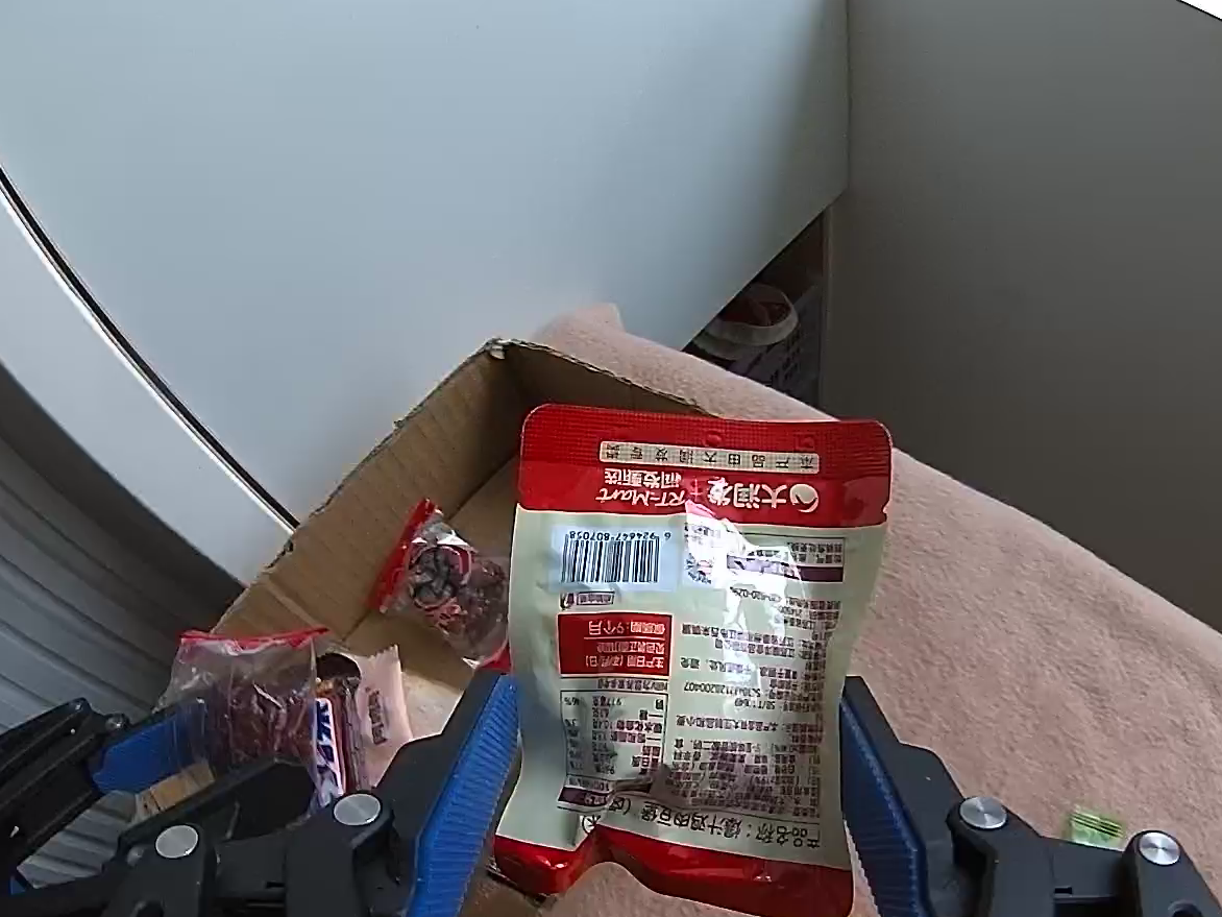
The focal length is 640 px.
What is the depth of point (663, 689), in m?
0.11
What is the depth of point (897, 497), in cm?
26.5
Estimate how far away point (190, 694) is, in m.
0.12
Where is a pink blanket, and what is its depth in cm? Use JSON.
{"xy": [1129, 697], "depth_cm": 20.1}
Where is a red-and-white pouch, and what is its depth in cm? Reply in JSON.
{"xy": [702, 645], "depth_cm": 11.2}
